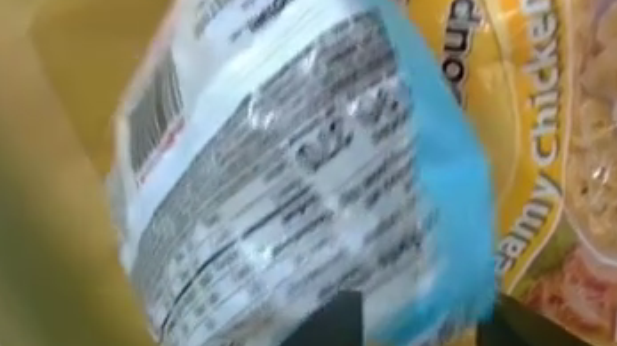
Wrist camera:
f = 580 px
Q: If the camera rolled a half turn around its lens axis, which side of the image would the yellow chicken ramen pack located at 598,157 be on, right or left?
A: left
Q: Suppose the yellow chicken ramen pack located at 598,157 slid a tiny bit right within the picture. Would its on-screen distance from the blue-and-white ramen pack located at 296,157 grow?
A: yes
